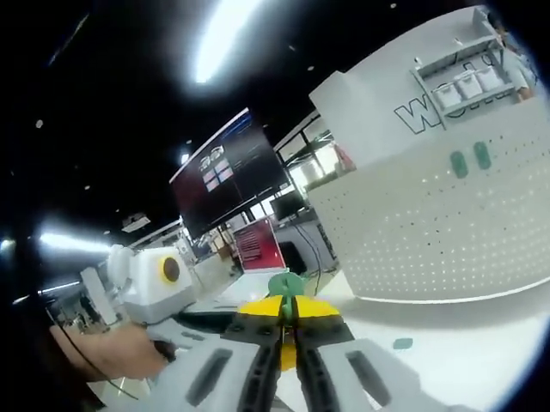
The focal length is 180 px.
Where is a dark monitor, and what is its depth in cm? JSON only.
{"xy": [287, 205], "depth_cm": 301.8}
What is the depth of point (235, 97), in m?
2.19
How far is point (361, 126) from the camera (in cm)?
239.7
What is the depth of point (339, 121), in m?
2.59
